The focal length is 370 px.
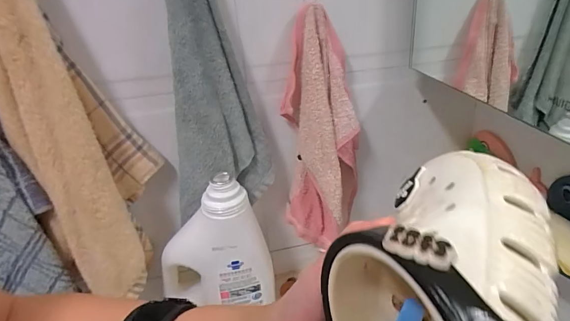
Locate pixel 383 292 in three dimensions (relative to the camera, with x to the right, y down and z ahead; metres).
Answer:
(0.063, 0.084, 0.232)

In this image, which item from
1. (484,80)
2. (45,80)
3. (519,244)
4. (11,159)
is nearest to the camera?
(519,244)

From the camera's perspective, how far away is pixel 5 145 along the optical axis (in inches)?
18.37

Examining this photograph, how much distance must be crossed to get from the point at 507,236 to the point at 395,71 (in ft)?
1.345

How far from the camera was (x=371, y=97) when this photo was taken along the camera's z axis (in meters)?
0.564

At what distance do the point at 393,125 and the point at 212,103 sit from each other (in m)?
0.299

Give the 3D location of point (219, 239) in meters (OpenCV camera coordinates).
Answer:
(-0.084, 0.103, 0.497)

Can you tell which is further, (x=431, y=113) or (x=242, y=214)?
(x=431, y=113)

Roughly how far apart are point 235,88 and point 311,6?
142 millimetres

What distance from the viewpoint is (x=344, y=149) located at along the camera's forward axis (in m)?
0.534

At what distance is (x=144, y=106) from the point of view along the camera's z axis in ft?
1.681

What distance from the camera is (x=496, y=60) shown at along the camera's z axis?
52.4cm

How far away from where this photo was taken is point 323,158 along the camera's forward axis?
0.508m

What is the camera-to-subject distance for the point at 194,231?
50.2 cm

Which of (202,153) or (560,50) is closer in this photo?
(202,153)

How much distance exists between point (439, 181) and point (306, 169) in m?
0.307

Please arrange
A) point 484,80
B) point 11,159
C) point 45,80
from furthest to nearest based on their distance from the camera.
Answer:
point 484,80 > point 11,159 > point 45,80

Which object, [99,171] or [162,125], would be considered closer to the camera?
[99,171]

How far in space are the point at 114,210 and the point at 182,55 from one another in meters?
0.205

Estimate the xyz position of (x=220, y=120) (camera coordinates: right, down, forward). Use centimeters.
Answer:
(-8.1, -5.2, 48.2)

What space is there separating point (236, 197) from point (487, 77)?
0.409 m

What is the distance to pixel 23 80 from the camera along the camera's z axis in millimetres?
420

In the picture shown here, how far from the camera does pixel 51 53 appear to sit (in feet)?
1.329
